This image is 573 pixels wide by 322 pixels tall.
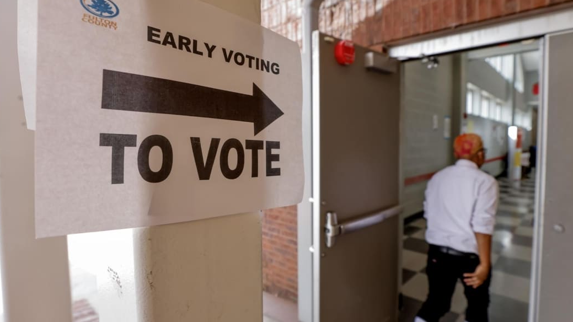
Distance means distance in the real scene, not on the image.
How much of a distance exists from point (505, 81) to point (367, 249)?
11000 mm

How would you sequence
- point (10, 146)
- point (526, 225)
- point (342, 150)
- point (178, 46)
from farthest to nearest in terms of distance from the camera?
point (526, 225) > point (342, 150) > point (10, 146) > point (178, 46)

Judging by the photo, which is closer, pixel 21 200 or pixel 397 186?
pixel 21 200

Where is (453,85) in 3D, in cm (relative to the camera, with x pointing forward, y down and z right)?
(662, -169, 373)

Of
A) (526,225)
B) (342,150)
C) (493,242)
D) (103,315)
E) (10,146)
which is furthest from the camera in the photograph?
(526,225)

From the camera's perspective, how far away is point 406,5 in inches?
83.1

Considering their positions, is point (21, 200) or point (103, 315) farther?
point (21, 200)

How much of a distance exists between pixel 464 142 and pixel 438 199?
42 cm

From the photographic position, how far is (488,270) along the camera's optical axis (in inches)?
72.9

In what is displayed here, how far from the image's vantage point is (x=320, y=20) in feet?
9.02

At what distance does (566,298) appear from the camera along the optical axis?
1652mm

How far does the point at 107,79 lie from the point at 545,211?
2.20 metres

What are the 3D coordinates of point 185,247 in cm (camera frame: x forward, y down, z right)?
(63, 18, -21)

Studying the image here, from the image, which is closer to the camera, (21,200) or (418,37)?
(21,200)

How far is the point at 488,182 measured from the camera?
185 centimetres

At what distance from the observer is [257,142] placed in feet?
2.36

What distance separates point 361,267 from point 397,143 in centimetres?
99

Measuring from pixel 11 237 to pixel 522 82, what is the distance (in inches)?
564

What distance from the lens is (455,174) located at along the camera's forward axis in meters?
1.97

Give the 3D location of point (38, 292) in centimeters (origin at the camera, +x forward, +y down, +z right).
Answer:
(125, 53, -100)

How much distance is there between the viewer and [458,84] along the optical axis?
6.63 meters

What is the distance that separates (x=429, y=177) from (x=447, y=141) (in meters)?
1.34

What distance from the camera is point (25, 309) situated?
4.00 ft
